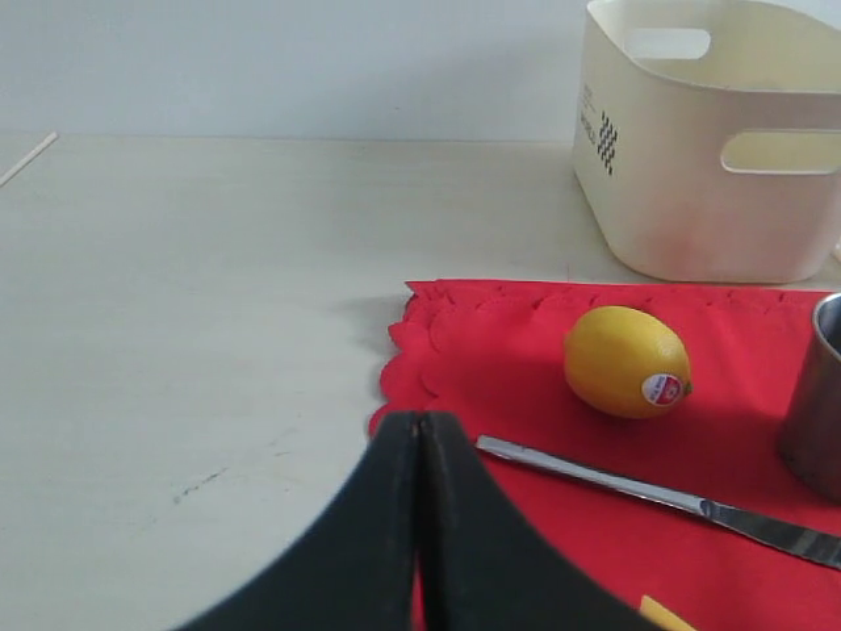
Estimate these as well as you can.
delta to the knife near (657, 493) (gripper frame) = right: 111 mm, then down: 127 mm, then forward: 153 mm
